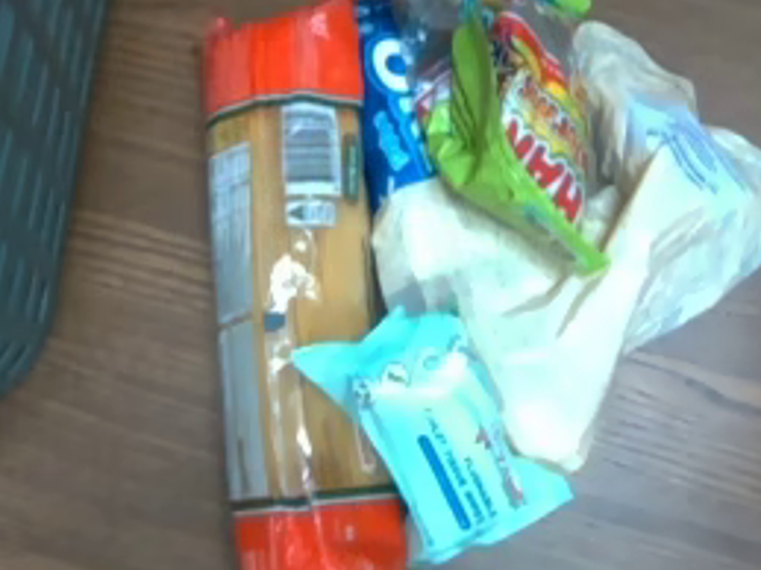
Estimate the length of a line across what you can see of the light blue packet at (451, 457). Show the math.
Actual size: about 10.5 cm
Edges: (373, 330), (503, 540)
Apparent size = sqrt((503 - 373)^2 + (540 - 330)^2) = 247 px
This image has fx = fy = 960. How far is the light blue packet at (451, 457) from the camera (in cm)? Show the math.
Depth = focal length * actual size / apparent size = 960 * 10.5 / 247 = 40.8 cm
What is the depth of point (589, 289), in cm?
41.8
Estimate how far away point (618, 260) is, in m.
0.42
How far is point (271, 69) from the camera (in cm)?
44.7
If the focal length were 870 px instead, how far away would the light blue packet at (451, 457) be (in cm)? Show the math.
Depth = focal length * actual size / apparent size = 870 * 10.5 / 247 = 37.0 cm
